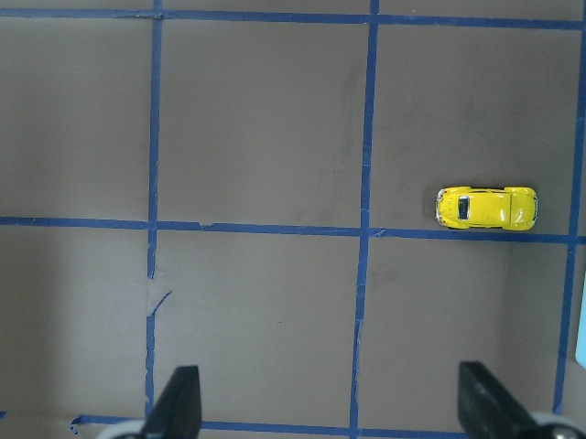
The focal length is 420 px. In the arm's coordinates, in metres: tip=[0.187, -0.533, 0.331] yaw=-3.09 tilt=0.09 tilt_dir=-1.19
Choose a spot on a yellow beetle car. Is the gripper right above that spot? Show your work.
Yellow beetle car: at (462, 206)
Going straight down, the gripper lands at: (315, 267)
Gap right in the image ≈ 0.159 m
Gap up in the image ≈ 0.068 m
Image right, in the arm's axes = (cos(yaw), sin(yaw)) = (cos(-3.09), sin(-3.09)) = (-0.999, -0.052)
Image up, in the arm's axes = (-sin(yaw), cos(yaw)) = (0.052, -0.999)
Move = gap right × image right + gap up × image up = 0.159 × (-0.999, -0.052) + 0.068 × (0.052, -0.999) = (-0.155, -0.076) m
Goal = tip + move = (0.187, -0.533) + (-0.155, -0.076) = (0.032, -0.609) m
Length of the move = √((-0.155)² + (-0.076)²) = 0.173 m
Lined up (within 0.02 m)? 0.173 ≥ 0.02, so no
